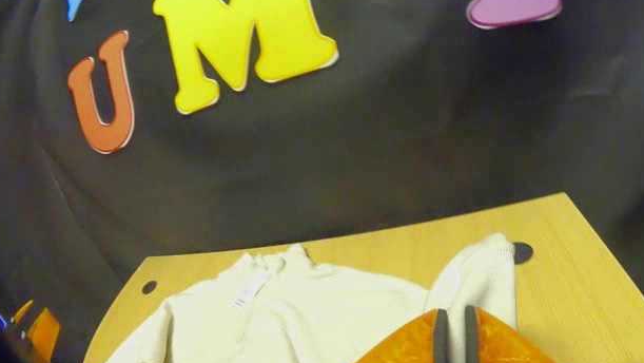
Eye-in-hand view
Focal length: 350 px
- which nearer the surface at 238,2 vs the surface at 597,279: The surface at 597,279
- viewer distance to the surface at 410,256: 21 in
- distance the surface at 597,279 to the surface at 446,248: 10 in
